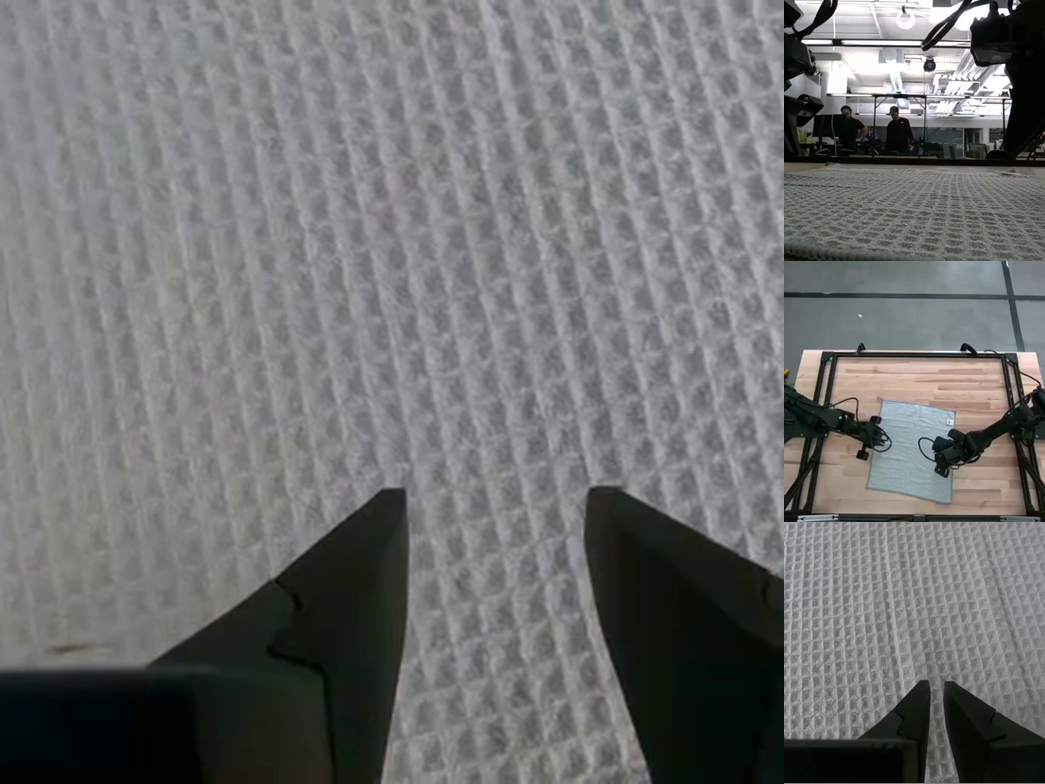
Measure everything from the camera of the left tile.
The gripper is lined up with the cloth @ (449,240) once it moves one centimetre left and three centimetres up.
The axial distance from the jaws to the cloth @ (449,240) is six centimetres.
